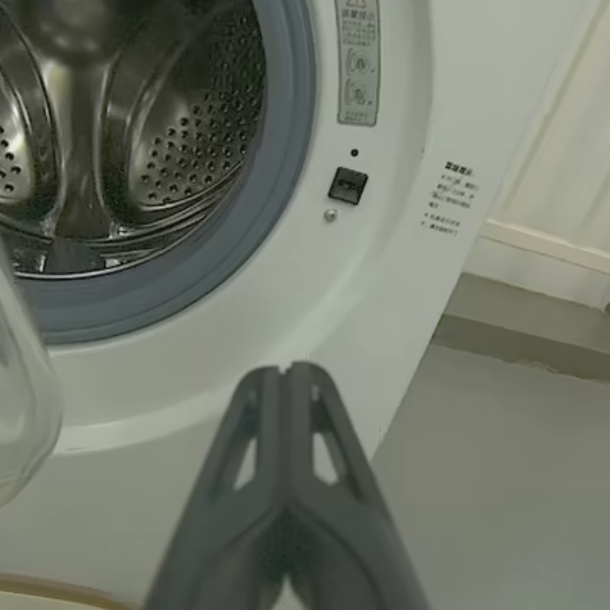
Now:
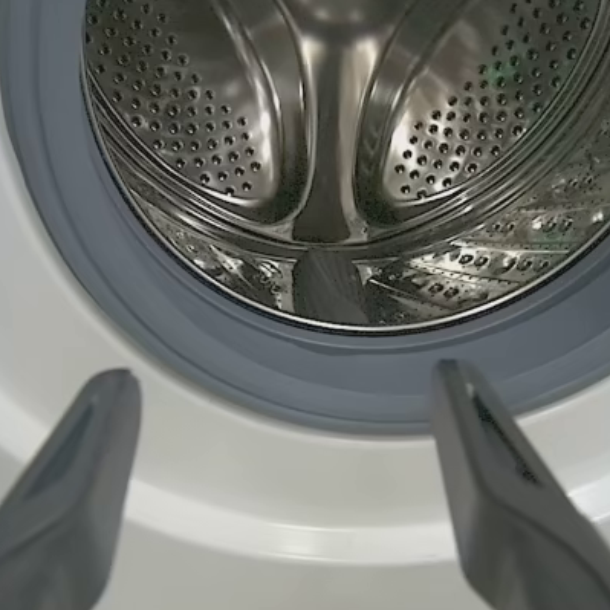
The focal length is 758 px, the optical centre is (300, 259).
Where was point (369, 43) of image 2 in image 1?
[104, 70]
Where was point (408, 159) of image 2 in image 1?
[152, 170]
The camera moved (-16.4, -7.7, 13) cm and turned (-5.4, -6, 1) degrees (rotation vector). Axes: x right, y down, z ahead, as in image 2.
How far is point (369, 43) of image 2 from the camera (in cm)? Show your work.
Same point in image 1: (104, 70)
Lens distortion: small
With the camera's turn undone = (104, 70) rotated by (5.4, 6, -1) degrees = (179, 0)
Parallax in x = 179 - 369 = -190 px
Pixels from centre = 179 - 300 = -121 px
Depth = (focal length · move right - pixels from centre · move ahead) / parallax = (758 · (-16.4) - (-121) · 13) / (-190) = (-12431.2 - (-1573)) / (-190) = -10858.2 / (-190) = 57.1 cm
